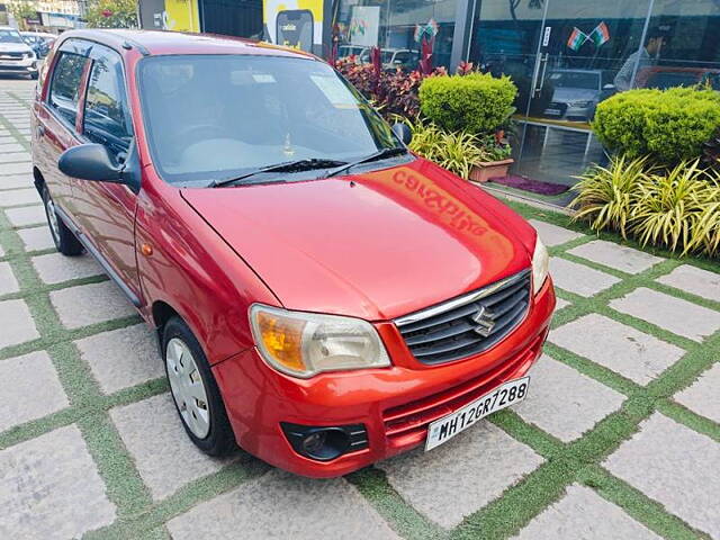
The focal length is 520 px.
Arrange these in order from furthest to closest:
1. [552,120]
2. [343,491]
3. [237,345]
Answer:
[552,120] → [343,491] → [237,345]

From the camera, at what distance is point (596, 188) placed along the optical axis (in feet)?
16.8

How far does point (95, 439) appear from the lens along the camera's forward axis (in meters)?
2.22

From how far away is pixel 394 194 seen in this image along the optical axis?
7.79 feet

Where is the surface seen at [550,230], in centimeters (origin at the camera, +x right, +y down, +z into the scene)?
(186, -39, 504)

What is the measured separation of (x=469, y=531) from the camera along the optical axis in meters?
1.85

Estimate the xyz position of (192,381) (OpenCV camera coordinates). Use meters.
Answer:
(-0.66, 0.44, 2.03)

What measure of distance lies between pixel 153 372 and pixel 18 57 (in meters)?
18.8

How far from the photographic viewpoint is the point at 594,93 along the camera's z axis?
253 inches

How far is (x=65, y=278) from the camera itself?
3711 millimetres

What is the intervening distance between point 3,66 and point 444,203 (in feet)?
64.5

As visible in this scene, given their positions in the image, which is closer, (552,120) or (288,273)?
(288,273)

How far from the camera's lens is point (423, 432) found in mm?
1789

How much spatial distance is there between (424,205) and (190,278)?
1.05m

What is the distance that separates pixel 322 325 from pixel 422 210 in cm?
86

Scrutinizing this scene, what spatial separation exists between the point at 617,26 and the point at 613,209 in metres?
2.71

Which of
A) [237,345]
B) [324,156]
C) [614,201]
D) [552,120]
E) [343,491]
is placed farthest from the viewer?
[552,120]

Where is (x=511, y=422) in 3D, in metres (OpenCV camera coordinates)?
(0.71, 0.71, 2.41)

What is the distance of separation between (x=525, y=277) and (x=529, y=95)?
570 cm

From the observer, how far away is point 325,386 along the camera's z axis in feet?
5.24

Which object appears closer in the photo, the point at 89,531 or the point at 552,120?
the point at 89,531

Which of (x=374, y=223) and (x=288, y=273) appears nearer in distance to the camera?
(x=288, y=273)

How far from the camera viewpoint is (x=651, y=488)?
6.77ft
